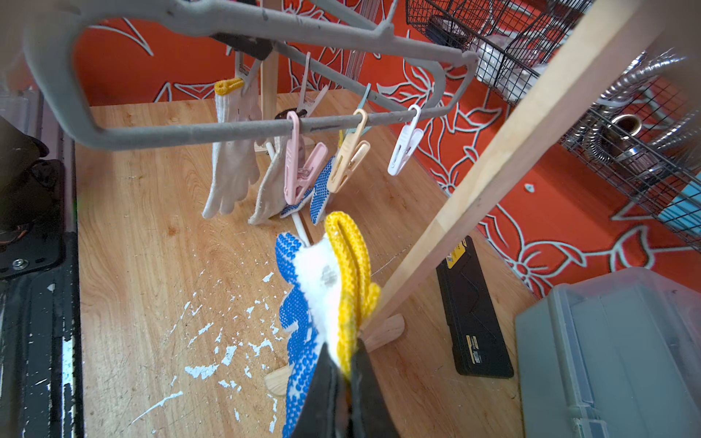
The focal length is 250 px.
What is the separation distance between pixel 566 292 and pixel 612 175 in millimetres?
172

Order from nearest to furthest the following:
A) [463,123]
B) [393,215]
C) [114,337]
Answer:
[114,337], [393,215], [463,123]

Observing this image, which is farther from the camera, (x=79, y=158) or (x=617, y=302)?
(x=79, y=158)

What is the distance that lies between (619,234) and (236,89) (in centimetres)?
62.7

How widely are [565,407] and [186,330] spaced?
1.667 ft

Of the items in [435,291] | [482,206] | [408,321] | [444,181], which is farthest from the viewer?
[444,181]

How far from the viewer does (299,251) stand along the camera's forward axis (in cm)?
12.4

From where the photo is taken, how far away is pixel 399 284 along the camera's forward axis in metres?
0.193

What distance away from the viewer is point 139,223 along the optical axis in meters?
0.403

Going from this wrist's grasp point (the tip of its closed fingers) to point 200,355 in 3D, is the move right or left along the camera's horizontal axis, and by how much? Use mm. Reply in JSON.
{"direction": "left", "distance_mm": 189}

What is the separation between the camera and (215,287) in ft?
1.236

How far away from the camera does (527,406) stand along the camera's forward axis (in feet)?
1.218

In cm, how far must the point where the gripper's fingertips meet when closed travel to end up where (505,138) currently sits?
11.1

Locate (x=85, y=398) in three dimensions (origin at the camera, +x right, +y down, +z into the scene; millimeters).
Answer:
(-290, 195, 277)

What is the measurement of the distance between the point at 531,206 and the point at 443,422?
1.371ft

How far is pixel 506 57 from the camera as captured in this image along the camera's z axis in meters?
0.347

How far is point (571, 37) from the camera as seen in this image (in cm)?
8.5

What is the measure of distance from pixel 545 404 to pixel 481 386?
0.258 ft

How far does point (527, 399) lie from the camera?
0.375 meters

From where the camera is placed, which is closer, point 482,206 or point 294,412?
point 294,412

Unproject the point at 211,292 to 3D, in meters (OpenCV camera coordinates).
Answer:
(-0.198, 0.111, 0.371)

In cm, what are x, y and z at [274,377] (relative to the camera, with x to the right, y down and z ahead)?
(-9.0, 20.0, 32.0)

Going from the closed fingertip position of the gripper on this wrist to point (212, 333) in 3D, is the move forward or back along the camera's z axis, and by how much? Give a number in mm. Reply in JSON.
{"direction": "forward", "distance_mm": 247}

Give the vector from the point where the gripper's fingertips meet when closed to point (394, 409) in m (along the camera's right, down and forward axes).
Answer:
(0.072, 0.205, 0.247)

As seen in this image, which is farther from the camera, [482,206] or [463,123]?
[463,123]

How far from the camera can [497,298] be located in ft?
1.615

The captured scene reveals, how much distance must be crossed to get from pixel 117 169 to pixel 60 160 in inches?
3.45
